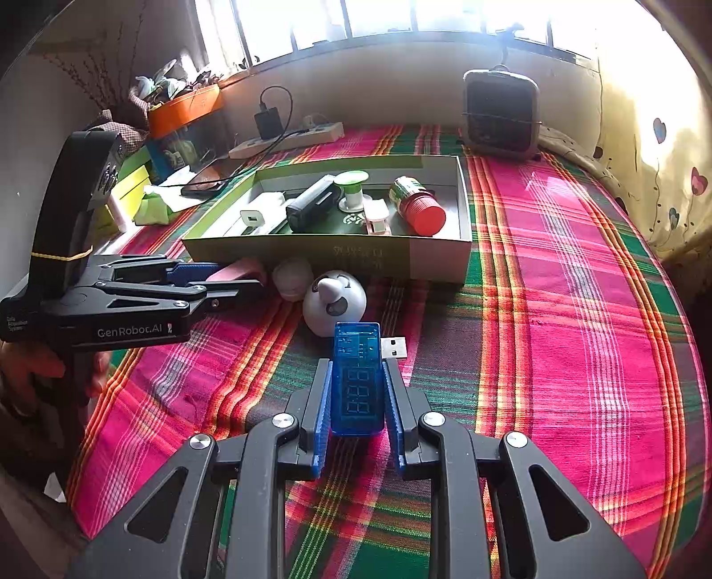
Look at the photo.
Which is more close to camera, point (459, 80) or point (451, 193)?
It's point (451, 193).
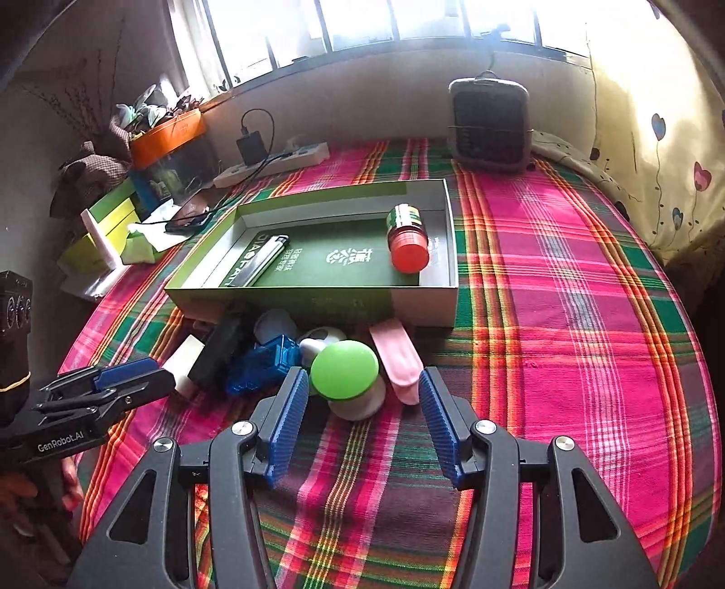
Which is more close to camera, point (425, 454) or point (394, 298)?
It's point (425, 454).
